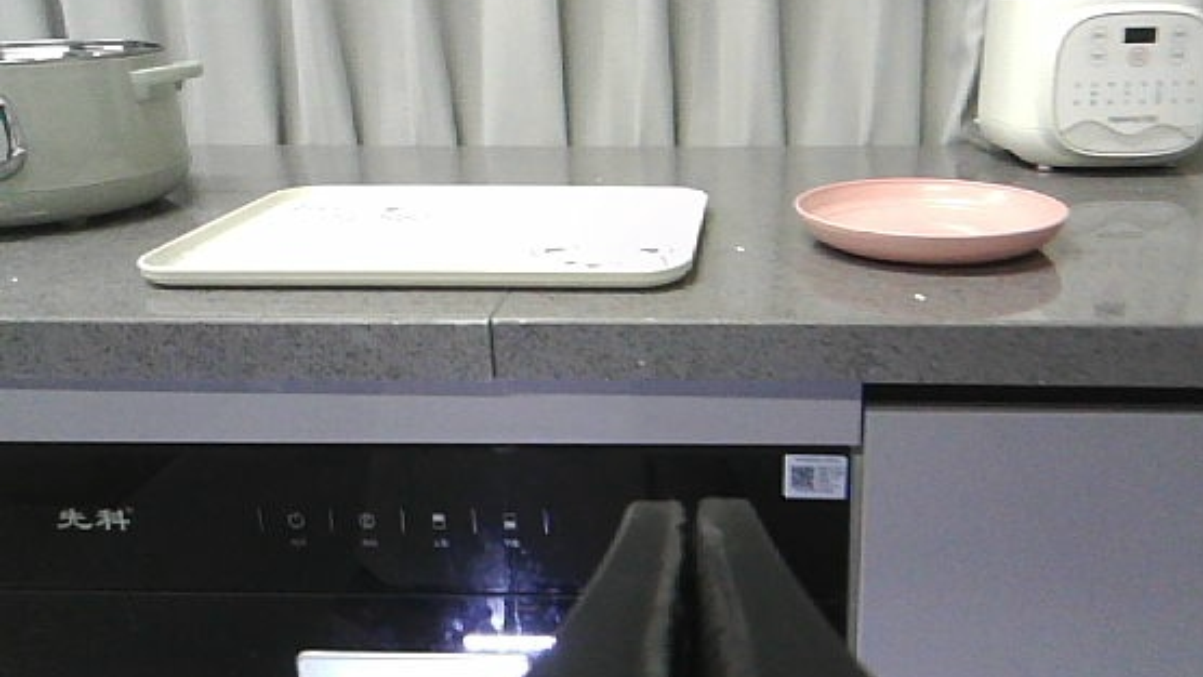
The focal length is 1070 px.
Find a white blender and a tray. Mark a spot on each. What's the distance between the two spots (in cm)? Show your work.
White blender: at (1098, 59), depth: about 98.9 cm
Tray: at (405, 236), depth: about 82.8 cm
Difference in the image plane: about 61.9 cm
Depth difference = 98.9 - 82.8 = 16.1 cm
Total distance = sqrt(difference in the image plane^2 + depth difference^2) = sqrt(61.9^2 + 16.1^2) = 64.0 cm
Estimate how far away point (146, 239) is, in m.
0.84
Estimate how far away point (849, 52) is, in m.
1.22
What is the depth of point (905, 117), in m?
1.23
